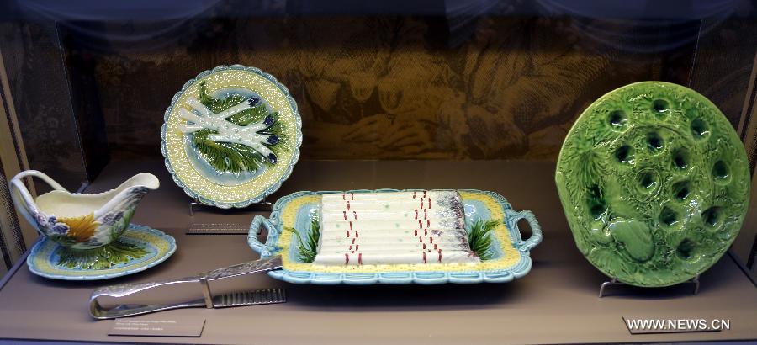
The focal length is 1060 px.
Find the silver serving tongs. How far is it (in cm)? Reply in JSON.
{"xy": [198, 302], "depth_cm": 148.6}
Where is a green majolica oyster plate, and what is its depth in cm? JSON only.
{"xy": [653, 184], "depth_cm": 147.6}
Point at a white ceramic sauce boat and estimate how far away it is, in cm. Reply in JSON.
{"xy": [80, 210], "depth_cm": 161.4}
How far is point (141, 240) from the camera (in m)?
1.628
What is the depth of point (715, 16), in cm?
160.8
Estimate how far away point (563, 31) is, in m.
1.765
